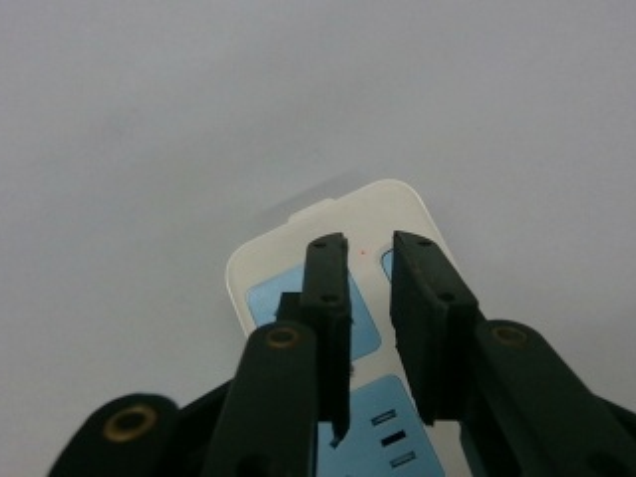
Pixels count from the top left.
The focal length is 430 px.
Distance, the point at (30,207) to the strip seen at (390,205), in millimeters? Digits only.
159
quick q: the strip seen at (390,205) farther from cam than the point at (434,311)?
yep
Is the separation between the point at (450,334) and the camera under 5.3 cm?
nope
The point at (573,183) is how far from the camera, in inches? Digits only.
6.4
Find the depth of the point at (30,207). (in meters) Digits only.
0.193
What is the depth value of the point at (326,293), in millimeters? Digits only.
81
